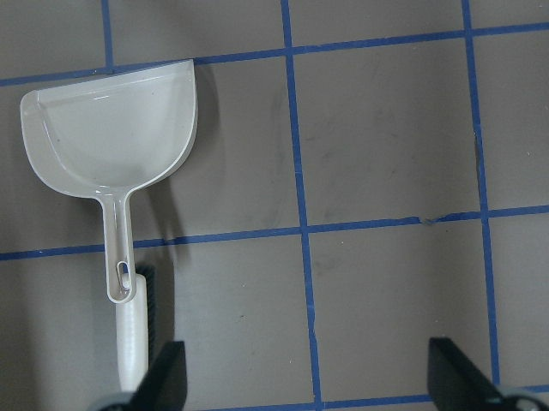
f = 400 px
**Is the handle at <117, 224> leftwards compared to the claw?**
Yes

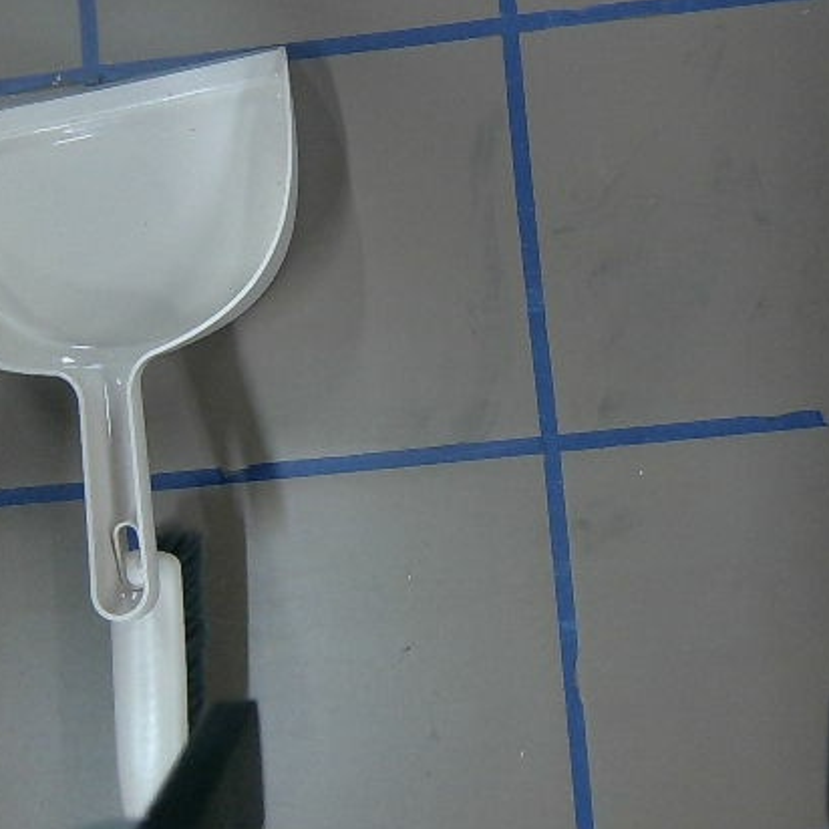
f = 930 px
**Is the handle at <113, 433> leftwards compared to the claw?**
Yes

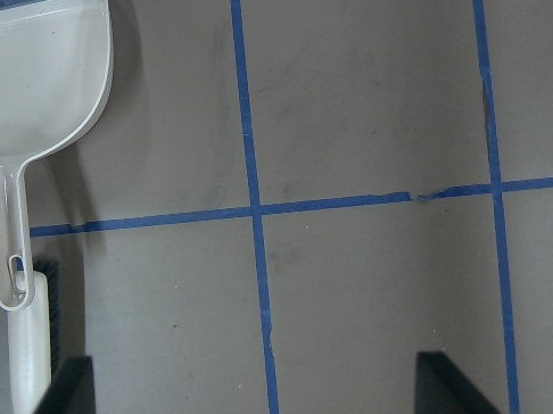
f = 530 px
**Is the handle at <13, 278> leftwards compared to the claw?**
Yes

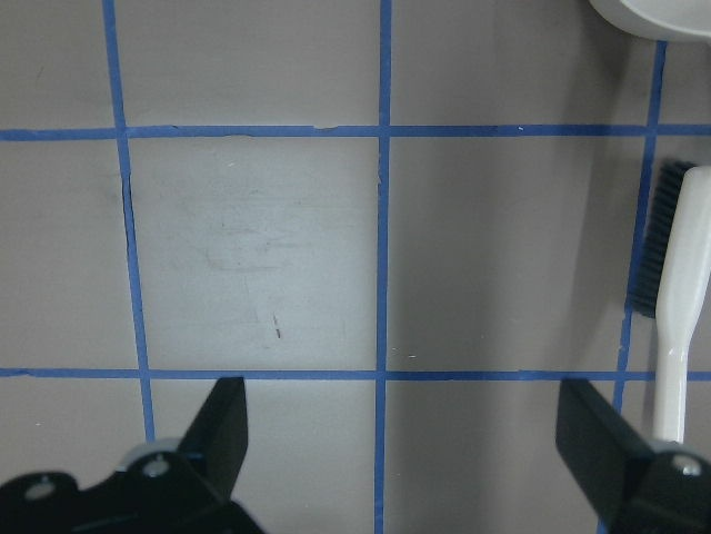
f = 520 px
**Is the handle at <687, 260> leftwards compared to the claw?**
No

